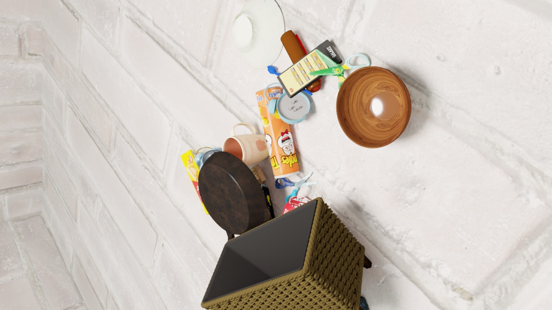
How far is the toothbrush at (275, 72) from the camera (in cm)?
89.7
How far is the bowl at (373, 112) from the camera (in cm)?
73.1
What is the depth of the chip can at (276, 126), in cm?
94.4
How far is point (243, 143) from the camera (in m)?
0.962
